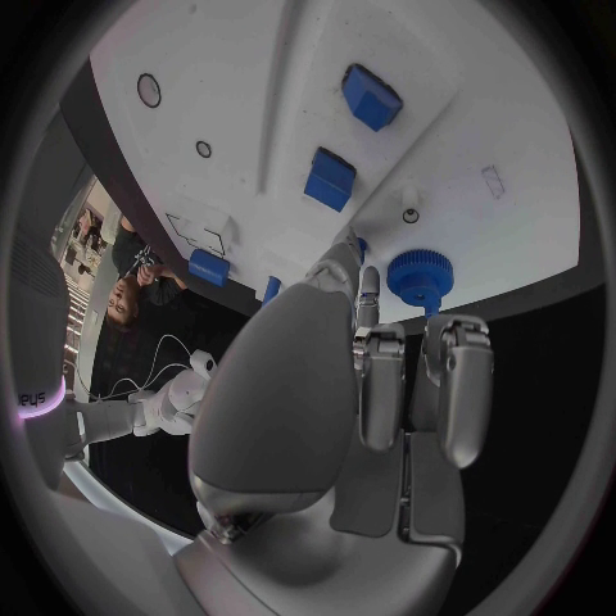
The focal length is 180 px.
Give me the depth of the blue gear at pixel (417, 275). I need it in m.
The camera is 0.119 meters from the blue gear at pixel (417, 275).
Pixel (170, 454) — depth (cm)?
I'd say 80.3 centimeters.
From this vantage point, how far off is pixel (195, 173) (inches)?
That's 4.1 inches.
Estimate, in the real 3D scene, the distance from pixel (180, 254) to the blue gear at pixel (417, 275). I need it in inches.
Approximately 15.9 inches.
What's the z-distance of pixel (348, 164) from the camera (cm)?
Looks like 7.5 centimeters.
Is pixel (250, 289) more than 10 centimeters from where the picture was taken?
Yes
